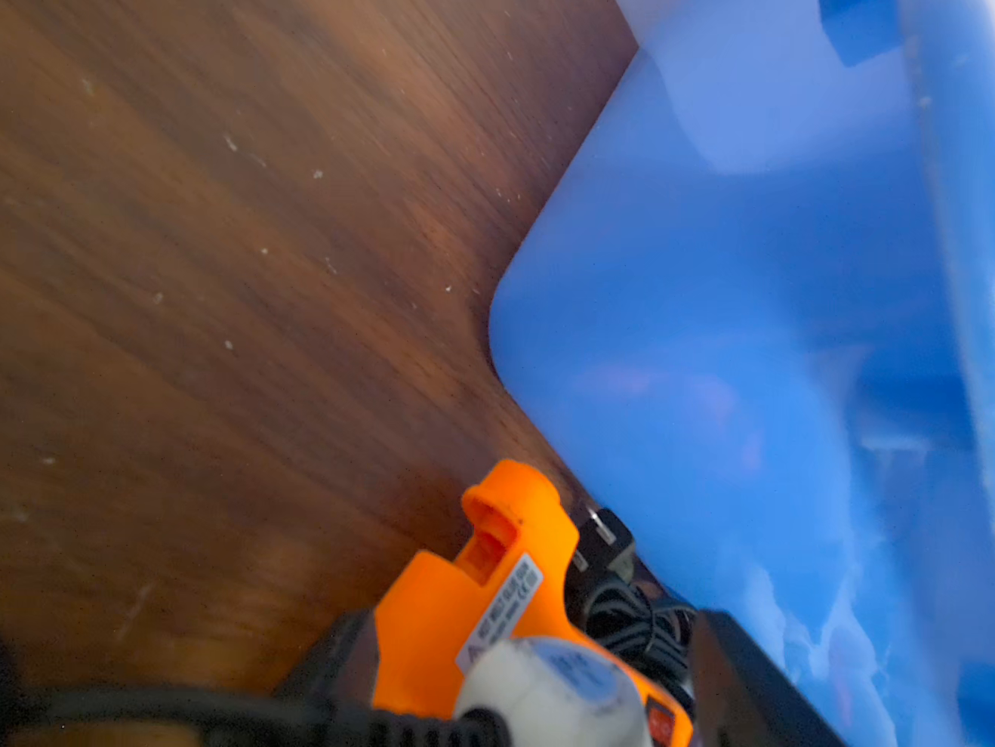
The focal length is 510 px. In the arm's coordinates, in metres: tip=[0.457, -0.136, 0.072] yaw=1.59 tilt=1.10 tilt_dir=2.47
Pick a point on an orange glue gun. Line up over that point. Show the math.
Orange glue gun: at (491, 593)
Where the gripper would land: (414, 597)
Gap right in the image ≈ 0.017 m
Gap up in the image ≈ -0.001 m
Image right, in the arm's axes = (cos(yaw), sin(yaw)) = (cos(1.59), sin(1.59)) = (-0.019, 1.000)
Image up, in the arm's axes = (-sin(yaw), cos(yaw)) = (-1.000, -0.019)
Move = gap right * image right + gap up * image up = 0.017 * (-0.019, 1.000) + (-0.001) * (-1.000, -0.019) = (0.001, 0.017) m
Goal = tip + move = (0.457, -0.136) + (0.001, 0.017) = (0.458, -0.119) m
Length of the move = sqrt(0.001^2 + 0.017^2) = 0.017 m
Lined up to begin with (within 0.02 m)? 0.017 < 0.02, so yes
